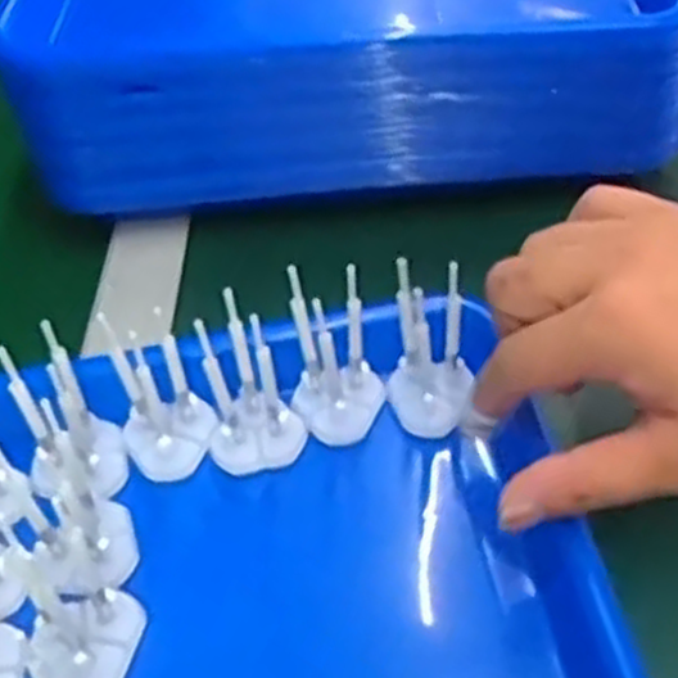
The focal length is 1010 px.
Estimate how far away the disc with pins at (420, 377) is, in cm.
40.5
